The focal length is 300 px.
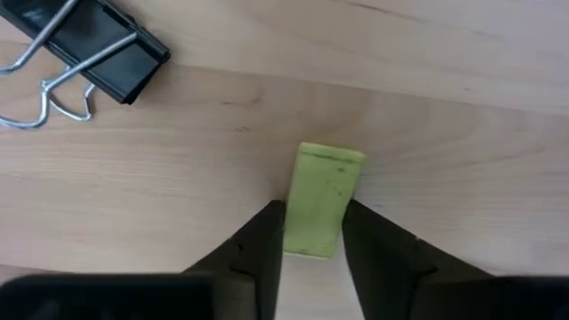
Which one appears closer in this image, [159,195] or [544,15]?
[544,15]

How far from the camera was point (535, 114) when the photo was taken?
0.08m

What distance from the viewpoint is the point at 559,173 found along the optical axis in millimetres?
92

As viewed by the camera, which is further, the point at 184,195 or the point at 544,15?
the point at 184,195

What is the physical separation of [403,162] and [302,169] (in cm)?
3.1

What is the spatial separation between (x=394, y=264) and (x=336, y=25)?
0.06 meters

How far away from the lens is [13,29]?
79 millimetres

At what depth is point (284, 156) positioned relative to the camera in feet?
0.30

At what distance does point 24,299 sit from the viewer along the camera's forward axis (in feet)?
0.11

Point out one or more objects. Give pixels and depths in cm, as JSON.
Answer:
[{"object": "yellow-green eraser-like block", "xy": [321, 200], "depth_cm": 9.4}]

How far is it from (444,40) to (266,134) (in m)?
0.05

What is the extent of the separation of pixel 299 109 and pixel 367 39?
2.5 cm

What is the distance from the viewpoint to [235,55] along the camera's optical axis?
0.08 meters

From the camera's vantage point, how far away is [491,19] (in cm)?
7.3

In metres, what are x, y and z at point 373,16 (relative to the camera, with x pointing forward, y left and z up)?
(0.074, -0.022, 0.035)

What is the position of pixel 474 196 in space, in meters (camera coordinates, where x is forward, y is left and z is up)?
(0.097, -0.061, -0.012)

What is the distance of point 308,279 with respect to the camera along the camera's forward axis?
115 millimetres
